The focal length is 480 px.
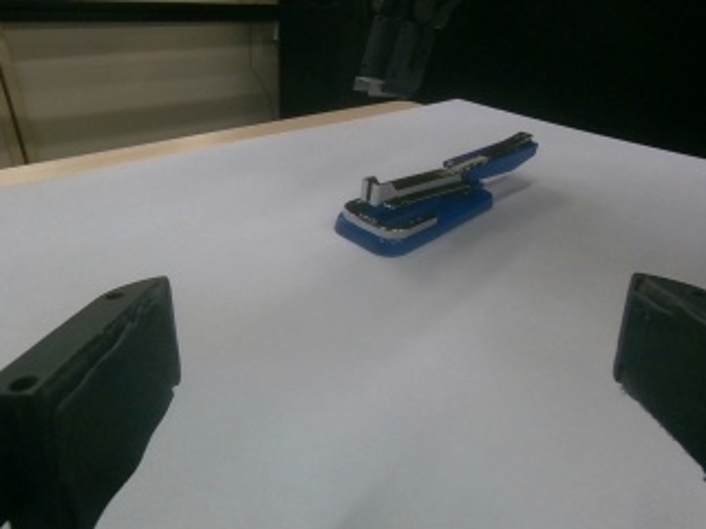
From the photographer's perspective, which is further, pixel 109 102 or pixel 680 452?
pixel 109 102

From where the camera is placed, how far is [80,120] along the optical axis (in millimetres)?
1533

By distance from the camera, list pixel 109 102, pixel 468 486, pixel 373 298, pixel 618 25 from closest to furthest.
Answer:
1. pixel 468 486
2. pixel 373 298
3. pixel 618 25
4. pixel 109 102

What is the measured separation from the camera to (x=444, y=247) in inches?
12.66

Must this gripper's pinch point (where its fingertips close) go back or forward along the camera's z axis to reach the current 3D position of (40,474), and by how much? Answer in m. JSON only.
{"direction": "back", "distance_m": 0.055}

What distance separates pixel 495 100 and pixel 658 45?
33.3 cm

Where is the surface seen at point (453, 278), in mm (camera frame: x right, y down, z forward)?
(60, 9, 289)

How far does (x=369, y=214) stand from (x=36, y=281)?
0.196m

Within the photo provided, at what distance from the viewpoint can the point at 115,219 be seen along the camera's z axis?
0.321 metres

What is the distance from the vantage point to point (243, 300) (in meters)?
0.256

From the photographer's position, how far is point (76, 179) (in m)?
0.367

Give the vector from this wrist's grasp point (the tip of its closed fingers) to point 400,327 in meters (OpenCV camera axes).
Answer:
(0.016, 0.025, 0.132)

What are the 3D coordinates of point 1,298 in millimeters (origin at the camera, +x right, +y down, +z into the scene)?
(-180, 18, 242)

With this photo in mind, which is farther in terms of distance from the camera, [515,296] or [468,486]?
[515,296]

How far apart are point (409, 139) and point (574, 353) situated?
1.110 ft

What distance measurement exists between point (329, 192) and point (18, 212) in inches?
8.57

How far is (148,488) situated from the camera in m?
0.162

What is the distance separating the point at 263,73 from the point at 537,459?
6.243 feet

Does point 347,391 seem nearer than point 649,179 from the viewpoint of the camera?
Yes

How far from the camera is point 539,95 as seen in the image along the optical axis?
1.014m

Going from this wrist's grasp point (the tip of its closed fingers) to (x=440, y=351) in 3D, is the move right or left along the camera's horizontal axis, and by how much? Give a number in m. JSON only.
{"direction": "right", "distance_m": 0.033}

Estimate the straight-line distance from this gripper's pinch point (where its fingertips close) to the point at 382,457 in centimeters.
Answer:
9.2

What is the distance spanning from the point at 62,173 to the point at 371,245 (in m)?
0.269

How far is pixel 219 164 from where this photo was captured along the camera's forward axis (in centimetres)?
41.9

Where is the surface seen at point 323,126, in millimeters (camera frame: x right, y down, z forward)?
(-33, -154, 536)

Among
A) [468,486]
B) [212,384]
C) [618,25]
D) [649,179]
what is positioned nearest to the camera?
[468,486]

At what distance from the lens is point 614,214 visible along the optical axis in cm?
39.2
